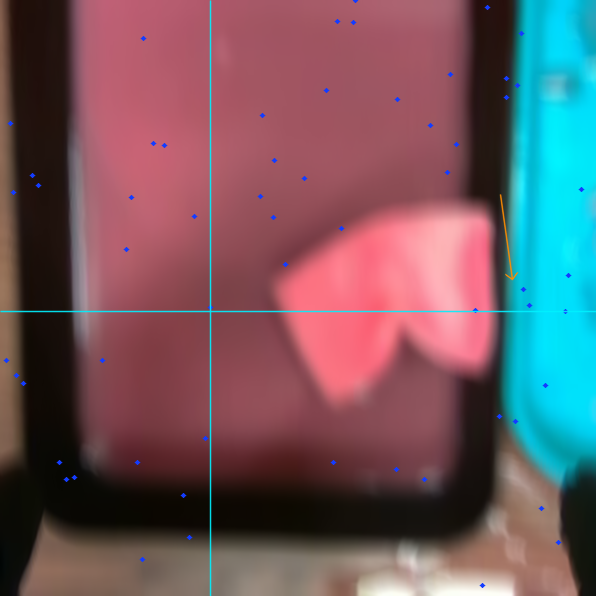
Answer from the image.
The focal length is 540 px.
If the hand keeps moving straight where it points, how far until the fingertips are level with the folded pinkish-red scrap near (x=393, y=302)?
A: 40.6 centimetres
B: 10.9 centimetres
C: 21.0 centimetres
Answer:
B
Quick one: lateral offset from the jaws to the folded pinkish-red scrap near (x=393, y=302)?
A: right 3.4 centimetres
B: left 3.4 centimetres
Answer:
A
